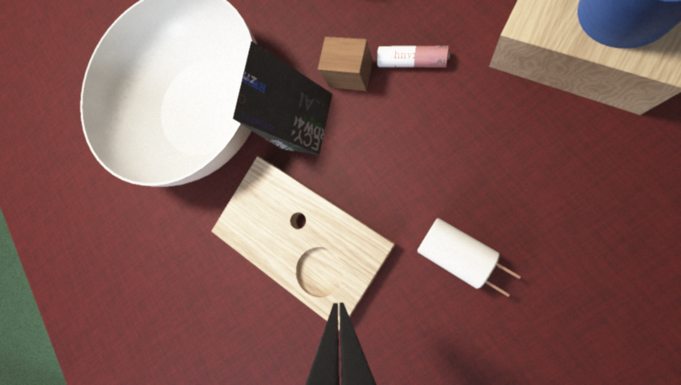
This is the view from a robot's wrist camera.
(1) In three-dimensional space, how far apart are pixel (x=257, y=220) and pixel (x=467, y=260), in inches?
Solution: 6.0 inches
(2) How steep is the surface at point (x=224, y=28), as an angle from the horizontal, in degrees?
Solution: 49°
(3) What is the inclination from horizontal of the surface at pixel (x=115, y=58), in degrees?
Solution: 73°
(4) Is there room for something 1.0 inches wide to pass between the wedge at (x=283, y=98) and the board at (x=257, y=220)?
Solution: no
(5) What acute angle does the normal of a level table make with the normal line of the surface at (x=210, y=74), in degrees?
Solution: 0°
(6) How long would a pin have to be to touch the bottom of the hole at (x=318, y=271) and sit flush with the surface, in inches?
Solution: 0.2 inches
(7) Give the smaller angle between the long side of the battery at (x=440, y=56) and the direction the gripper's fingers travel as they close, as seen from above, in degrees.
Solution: 10°
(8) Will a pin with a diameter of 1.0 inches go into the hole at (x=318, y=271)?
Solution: yes
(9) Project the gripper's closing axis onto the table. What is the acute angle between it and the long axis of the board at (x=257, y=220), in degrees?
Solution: 34°
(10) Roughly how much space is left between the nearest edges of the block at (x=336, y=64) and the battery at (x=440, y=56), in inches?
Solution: 0.2 inches
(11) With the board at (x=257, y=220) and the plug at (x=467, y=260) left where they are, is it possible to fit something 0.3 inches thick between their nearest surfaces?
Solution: yes
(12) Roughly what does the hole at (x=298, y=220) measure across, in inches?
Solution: 0.5 inches
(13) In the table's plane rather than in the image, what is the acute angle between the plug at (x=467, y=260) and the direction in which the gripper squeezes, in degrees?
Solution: 34°
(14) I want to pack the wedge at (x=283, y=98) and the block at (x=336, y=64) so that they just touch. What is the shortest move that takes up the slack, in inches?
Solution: 0.2 inches
